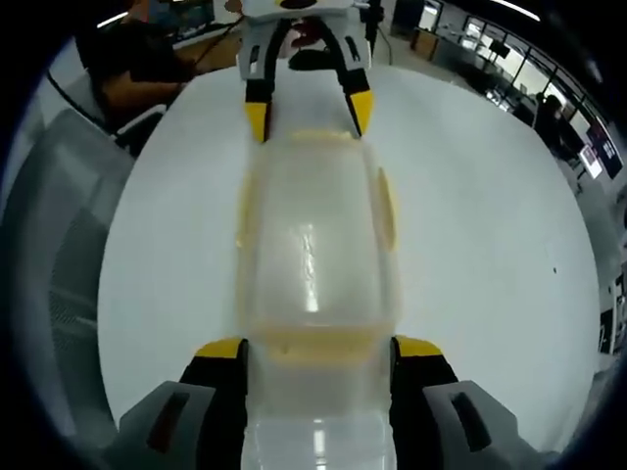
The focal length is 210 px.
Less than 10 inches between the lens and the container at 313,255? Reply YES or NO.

YES.

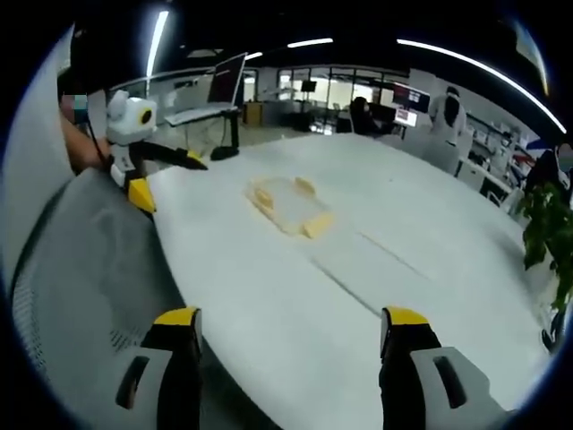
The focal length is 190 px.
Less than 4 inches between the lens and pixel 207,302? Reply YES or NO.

NO.

